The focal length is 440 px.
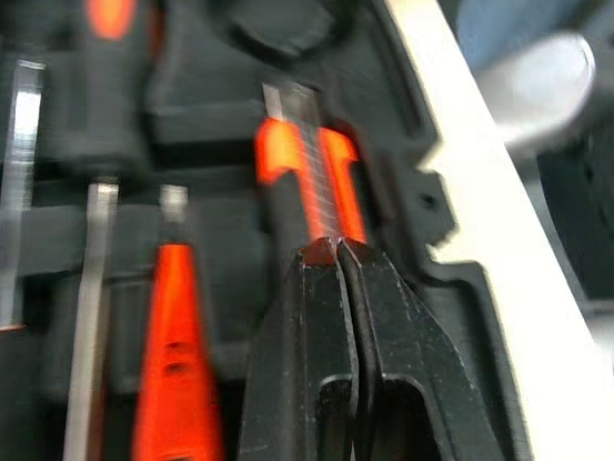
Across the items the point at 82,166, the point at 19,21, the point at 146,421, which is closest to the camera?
the point at 146,421

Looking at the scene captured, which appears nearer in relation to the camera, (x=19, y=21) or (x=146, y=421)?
(x=146, y=421)

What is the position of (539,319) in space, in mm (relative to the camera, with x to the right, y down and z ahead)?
(73, 28, 138)

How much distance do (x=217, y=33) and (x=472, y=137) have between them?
10.0 cm

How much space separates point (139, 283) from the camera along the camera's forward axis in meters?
0.11

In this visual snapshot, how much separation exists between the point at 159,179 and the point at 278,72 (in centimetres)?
5.3

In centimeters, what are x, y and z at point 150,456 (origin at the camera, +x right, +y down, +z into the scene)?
(-3.4, 4.8, 9.2)

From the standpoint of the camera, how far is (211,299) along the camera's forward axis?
10.7cm

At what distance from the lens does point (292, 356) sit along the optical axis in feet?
0.20

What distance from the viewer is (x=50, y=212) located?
0.11 m

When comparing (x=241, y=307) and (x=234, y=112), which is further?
(x=234, y=112)

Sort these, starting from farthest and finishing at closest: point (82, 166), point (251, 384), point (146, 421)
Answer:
point (82, 166) > point (146, 421) > point (251, 384)

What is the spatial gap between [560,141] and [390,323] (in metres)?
0.34

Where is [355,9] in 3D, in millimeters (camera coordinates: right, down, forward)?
(18, -81, 159)

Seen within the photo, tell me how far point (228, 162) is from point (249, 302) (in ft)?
0.18

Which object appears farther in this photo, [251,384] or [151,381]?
[151,381]

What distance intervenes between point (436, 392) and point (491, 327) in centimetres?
5.5

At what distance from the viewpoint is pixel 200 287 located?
0.357ft

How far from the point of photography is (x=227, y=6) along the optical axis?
15.8 cm

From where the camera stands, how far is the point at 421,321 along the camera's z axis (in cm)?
6.9

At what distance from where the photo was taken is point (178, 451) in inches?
3.69

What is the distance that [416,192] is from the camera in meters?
0.12

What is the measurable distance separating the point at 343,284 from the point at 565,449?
9.8 cm
